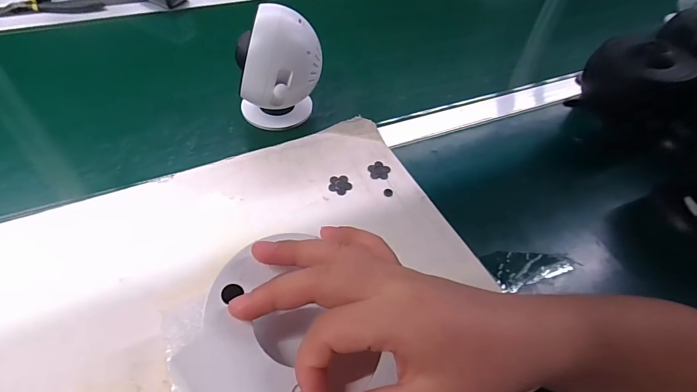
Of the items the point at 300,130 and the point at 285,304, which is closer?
the point at 285,304

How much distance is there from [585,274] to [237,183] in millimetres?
378

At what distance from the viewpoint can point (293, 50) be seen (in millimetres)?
409

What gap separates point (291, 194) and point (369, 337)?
0.269m

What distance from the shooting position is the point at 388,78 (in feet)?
1.940

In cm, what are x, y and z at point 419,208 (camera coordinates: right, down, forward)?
(7.7, 1.3, 40.5)

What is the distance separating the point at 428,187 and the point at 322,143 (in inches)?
5.47

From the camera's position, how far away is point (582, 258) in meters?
0.393

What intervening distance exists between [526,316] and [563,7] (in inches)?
53.23

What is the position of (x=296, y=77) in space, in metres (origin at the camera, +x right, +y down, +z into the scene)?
(-0.059, -0.134, 0.424)

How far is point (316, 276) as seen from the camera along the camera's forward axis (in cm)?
17.4

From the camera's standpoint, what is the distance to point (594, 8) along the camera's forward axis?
3.618ft

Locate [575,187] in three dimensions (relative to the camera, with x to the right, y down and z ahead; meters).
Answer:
(0.286, -0.010, 0.470)

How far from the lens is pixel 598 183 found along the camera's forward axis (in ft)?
1.542

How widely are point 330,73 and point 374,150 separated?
178mm

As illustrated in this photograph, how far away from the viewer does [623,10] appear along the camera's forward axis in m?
1.016

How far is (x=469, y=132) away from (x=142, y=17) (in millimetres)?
604

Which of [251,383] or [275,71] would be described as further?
[275,71]

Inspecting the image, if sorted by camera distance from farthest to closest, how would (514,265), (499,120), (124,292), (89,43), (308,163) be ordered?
1. (89,43)
2. (499,120)
3. (308,163)
4. (514,265)
5. (124,292)

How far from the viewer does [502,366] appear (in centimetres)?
16.4

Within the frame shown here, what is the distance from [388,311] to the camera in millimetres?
156

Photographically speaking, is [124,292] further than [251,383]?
Yes

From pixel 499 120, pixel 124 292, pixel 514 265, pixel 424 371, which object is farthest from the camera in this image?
pixel 499 120
